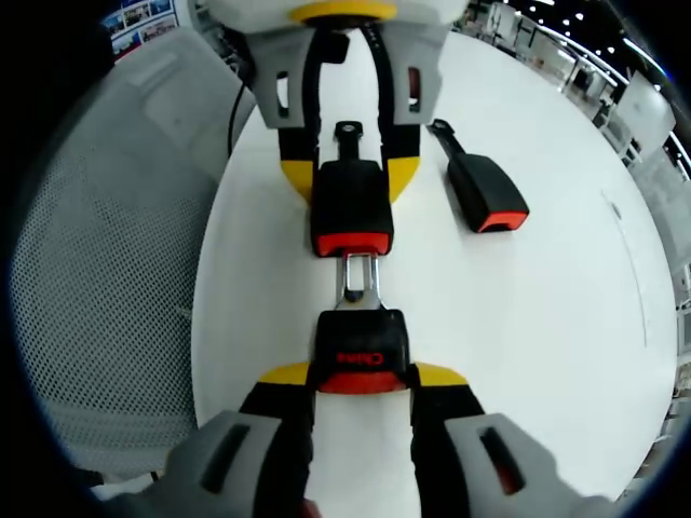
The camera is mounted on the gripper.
camera depth of the surface at (323, 166) (cm)	16.0
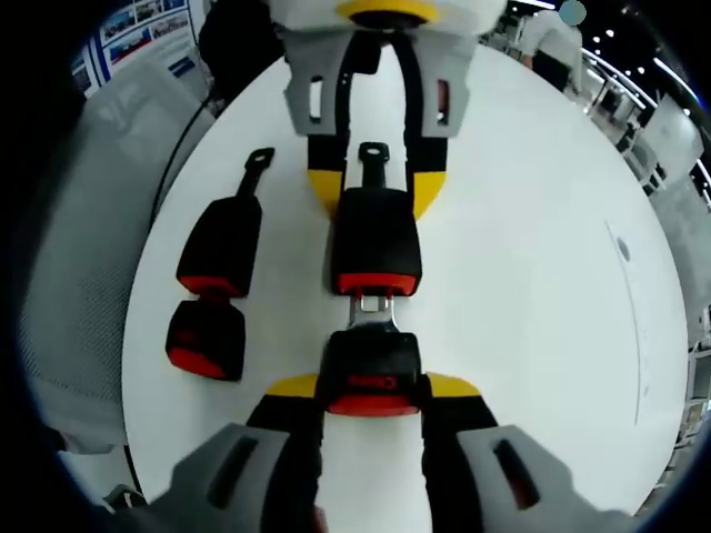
camera depth of the surface at (287, 258) (cm)	15.9
